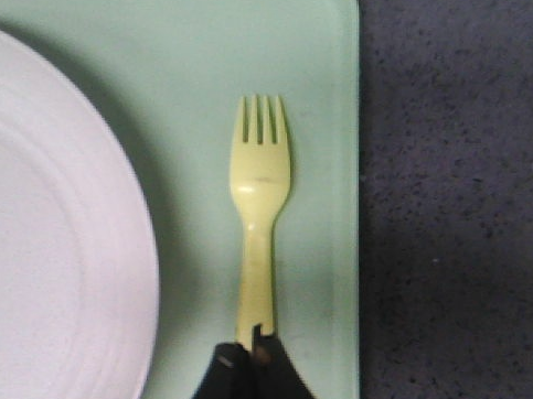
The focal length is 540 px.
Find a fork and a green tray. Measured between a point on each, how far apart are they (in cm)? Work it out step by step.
Fork: at (260, 164), depth ~ 22.9 cm
Green tray: at (166, 57), depth ~ 23.9 cm
Difference across the image ~ 6.3 cm
Depth difference = 23.9 - 22.9 = 1.0 cm
Total distance = sqrt(difference across the image**2 + depth difference**2) = sqrt(6.3**2 + 1.0**2) = 6.4 cm
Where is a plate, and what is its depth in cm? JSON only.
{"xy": [25, 294], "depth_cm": 23.3}
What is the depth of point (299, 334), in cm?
23.1
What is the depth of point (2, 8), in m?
0.240
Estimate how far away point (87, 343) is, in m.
0.232
